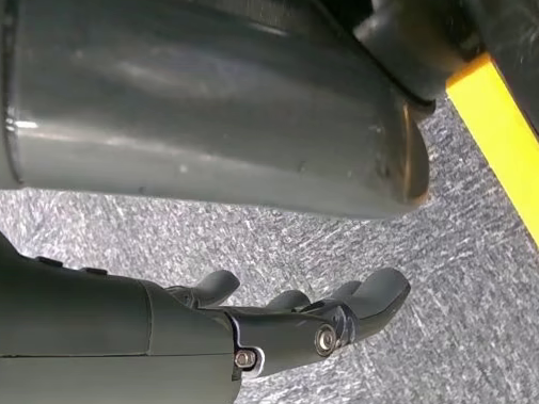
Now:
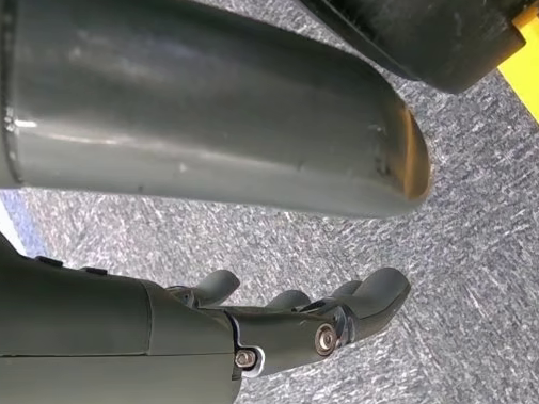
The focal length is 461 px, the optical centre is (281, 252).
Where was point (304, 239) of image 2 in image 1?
[262, 248]
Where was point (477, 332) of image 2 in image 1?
[418, 349]
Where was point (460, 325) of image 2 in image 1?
[403, 342]
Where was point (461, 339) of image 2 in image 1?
[403, 356]
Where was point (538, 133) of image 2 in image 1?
[485, 168]
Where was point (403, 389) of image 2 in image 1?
[346, 400]
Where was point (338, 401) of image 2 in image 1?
out of view
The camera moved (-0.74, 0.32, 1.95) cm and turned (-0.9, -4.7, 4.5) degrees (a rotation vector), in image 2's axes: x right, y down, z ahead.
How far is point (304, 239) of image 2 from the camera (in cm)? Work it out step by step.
Same point in image 1: (262, 248)
Lens distortion: small
Without the rotation = (262, 248) rotated by (0.9, 4.7, -4.5) degrees = (299, 241)
Disparity in x = 299 - 304 = -5 px, too small to triangulate
Depth by eye ~ 80.4 cm
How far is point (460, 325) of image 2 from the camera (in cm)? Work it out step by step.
Same point in image 1: (403, 342)
Lens distortion: small
Without the rotation = (403, 342) rotated by (0.9, 4.7, -4.5) degrees = (451, 325)
Disparity in x = 451 - 460 = -9 px, too small to triangulate
Depth by eye ~ 67.7 cm
